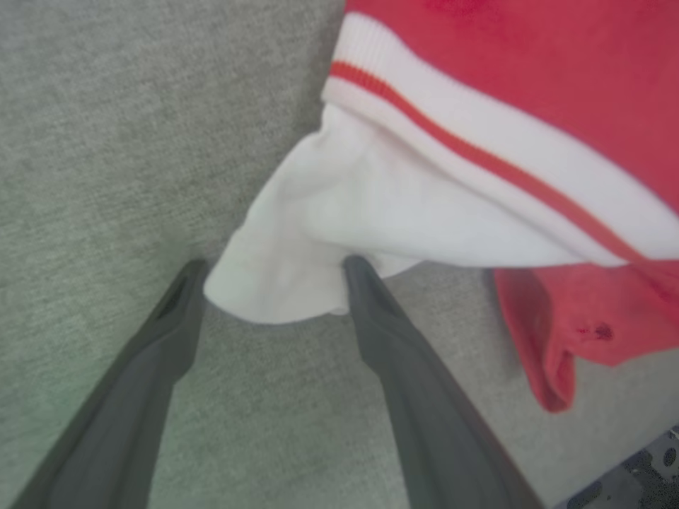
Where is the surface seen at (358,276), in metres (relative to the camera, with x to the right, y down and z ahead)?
(0.005, 0.006, 0.093)

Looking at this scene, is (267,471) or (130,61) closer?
(130,61)

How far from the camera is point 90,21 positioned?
2.93 inches

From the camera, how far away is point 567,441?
151mm

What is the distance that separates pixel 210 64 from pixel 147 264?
0.179ft

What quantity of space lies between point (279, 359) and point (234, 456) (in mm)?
34

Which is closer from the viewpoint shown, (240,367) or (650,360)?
(240,367)

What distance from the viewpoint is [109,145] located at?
0.258ft

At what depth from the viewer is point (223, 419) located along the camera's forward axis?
0.099 meters

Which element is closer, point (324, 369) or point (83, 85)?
point (83, 85)

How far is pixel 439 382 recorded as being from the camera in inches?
2.67

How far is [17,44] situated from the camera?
0.230ft

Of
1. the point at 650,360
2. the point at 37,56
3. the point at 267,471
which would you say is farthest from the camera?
the point at 650,360

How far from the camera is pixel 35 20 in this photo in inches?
2.79

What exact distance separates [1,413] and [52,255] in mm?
45

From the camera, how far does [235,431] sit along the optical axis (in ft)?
0.330

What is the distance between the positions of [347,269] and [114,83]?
0.077 meters

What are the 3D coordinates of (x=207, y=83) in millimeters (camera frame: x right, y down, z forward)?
(-34, -44, 84)

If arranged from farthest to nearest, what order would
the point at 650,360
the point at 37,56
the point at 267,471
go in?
the point at 650,360, the point at 267,471, the point at 37,56

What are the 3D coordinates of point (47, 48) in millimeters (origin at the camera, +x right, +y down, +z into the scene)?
(-71, -51, 72)

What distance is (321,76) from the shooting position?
9.2 cm

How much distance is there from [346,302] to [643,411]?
15.6 cm

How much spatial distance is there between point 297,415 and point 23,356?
0.252 ft
